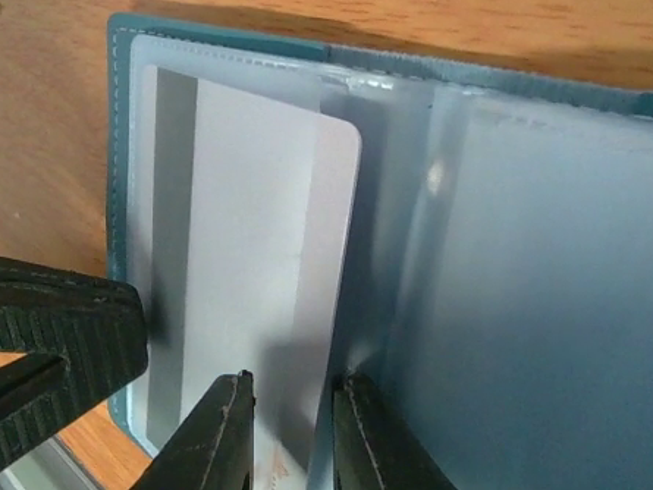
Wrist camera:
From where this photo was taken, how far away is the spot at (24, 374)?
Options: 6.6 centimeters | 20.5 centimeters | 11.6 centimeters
11.6 centimeters
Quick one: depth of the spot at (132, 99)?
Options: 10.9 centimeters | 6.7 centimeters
10.9 centimeters
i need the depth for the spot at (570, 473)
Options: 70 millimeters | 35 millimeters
70 millimeters
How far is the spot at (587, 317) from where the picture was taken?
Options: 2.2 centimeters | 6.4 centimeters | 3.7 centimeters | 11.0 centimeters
6.4 centimeters
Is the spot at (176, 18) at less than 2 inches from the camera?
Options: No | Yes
No
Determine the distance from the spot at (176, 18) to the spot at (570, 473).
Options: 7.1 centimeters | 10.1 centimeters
10.1 centimeters
